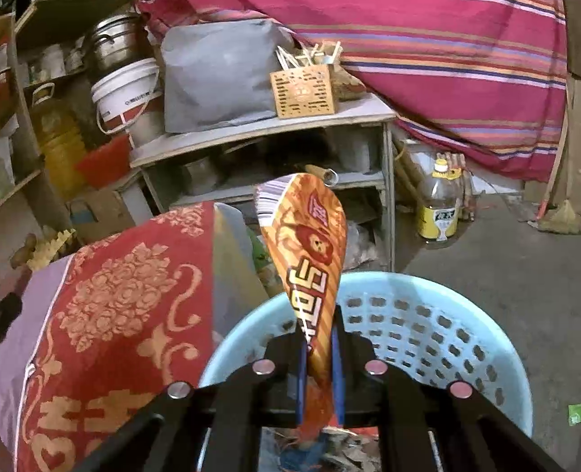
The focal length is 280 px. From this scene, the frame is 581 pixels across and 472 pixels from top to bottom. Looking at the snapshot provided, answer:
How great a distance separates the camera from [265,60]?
2.051 ft

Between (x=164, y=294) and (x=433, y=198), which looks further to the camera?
(x=433, y=198)

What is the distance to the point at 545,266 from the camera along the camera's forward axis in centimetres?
71.4

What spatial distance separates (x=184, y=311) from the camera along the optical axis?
28.0 centimetres

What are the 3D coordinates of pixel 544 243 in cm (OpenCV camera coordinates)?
(105.6, 2.6, 79.7)

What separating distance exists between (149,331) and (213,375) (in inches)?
4.87

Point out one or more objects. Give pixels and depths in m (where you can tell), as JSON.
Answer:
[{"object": "small green scrap", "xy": [577, 412]}, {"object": "light blue perforated basket", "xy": [430, 306], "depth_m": 0.224}, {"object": "orange snack wrapper", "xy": [313, 243], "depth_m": 0.116}, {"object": "striped red cloth", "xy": [407, 14], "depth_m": 0.653}, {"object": "bottle", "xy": [441, 212], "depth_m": 0.854}]

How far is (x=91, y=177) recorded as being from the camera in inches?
29.09

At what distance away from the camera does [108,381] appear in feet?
0.72

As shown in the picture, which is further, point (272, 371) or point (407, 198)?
point (407, 198)

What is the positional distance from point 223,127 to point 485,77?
3.155ft

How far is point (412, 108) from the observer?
0.87m

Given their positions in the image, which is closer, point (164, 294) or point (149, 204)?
point (164, 294)

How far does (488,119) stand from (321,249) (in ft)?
3.75

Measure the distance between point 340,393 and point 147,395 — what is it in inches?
8.98

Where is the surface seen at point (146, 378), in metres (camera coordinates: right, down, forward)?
(-0.144, 0.136, 0.218)

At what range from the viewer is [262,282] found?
63.5 centimetres

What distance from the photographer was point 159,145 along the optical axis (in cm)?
83.7
